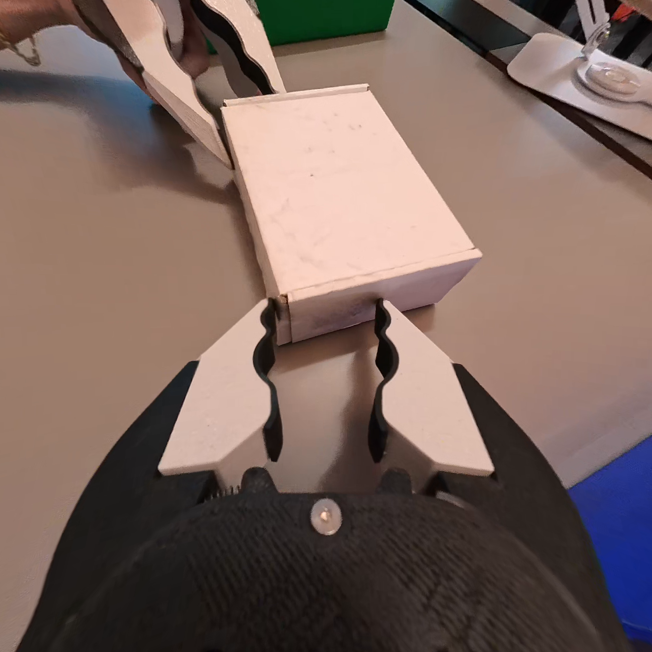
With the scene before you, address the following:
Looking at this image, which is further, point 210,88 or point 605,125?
point 605,125

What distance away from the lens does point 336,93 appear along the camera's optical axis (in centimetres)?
18.8

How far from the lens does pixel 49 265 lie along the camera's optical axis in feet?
0.579

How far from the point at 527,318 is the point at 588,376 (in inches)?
1.97

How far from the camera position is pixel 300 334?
0.506 feet

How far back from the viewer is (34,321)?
6.31 inches

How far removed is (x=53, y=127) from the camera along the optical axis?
0.747ft

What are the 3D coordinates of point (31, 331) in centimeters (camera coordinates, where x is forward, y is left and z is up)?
(15.8, 17.0, -0.3)

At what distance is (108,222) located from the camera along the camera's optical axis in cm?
19.4

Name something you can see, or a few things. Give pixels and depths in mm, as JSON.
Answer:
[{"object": "green bin", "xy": [324, 17], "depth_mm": 311}]

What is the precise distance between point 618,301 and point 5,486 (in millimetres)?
389

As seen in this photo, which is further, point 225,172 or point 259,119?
point 225,172

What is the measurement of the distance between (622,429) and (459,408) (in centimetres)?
17.3

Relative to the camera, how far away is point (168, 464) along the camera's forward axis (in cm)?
6.2

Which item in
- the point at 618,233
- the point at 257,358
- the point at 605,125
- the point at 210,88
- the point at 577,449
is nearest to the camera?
the point at 257,358

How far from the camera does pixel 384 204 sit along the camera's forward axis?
0.150 metres

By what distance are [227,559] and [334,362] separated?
12.6cm

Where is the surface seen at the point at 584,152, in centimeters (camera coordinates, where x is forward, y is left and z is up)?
(28.2, -26.6, 17.9)
